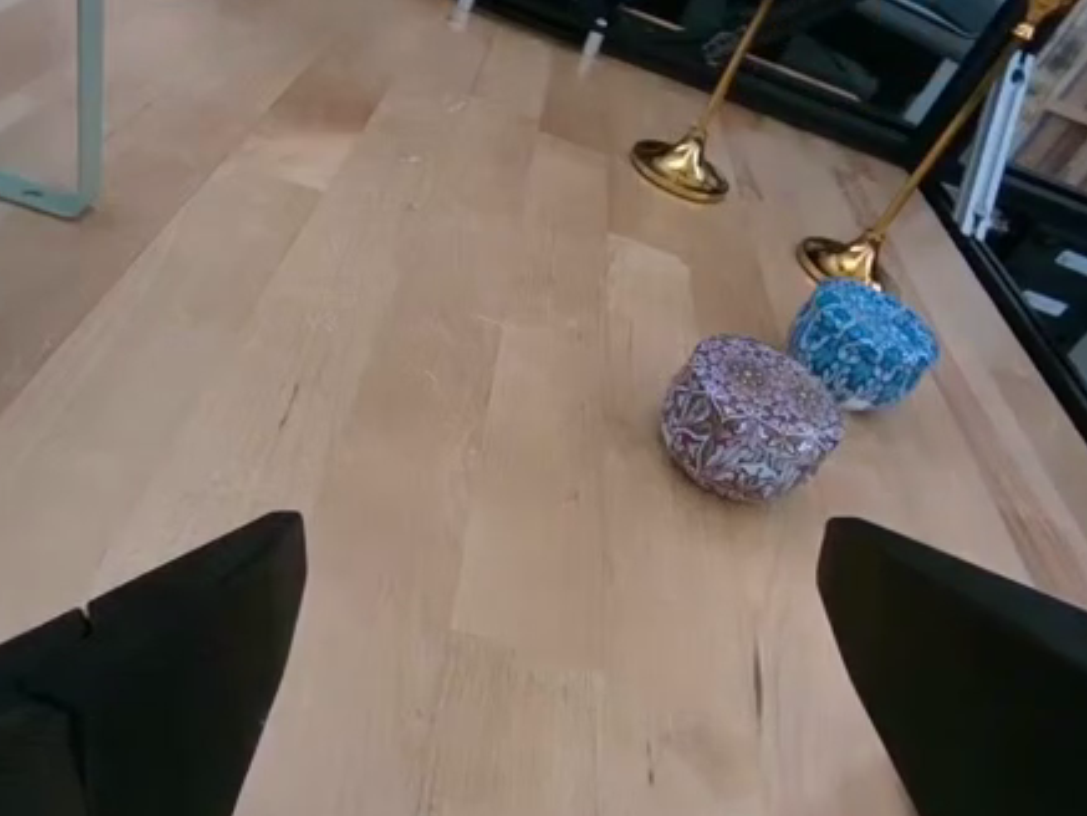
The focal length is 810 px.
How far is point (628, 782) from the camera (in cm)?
21.4
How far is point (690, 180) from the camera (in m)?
0.52
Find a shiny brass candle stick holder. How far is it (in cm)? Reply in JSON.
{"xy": [672, 165], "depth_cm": 51.8}
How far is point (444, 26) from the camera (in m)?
0.60
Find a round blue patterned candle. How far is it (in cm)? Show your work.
Location: (861, 339)
Edge pixels: (813, 294), (908, 389)
Size in the image = sqrt((908 - 813)**2 + (389 - 294)**2) = 134 px
True size ~ 6.2 cm
Distance from the camera = focal length * true size / size in the image = 810 * 6.2 / 134 = 37.5 cm
